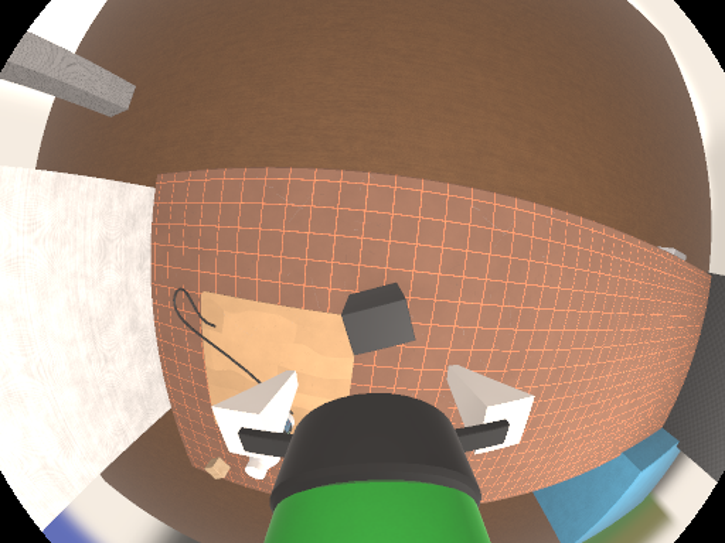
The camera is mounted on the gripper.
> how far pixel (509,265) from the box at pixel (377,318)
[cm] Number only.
23.3
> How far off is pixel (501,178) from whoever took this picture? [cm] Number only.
108.0
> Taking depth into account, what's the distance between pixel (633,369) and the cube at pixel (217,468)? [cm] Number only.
105.7
